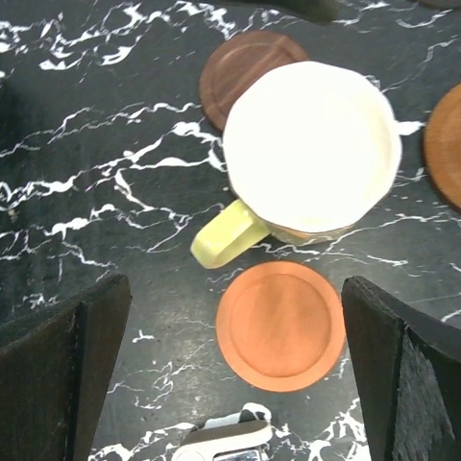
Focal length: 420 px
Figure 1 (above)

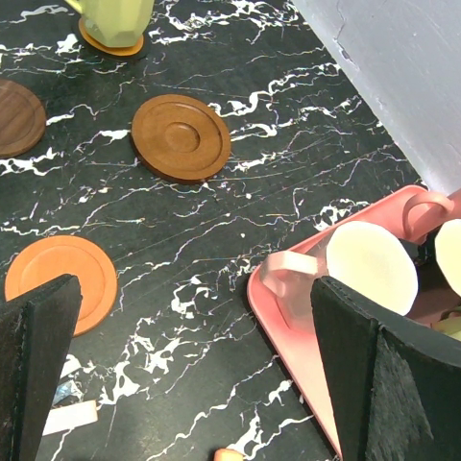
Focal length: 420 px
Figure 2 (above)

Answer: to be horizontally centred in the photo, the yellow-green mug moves right.
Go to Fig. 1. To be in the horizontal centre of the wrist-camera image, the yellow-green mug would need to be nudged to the left.
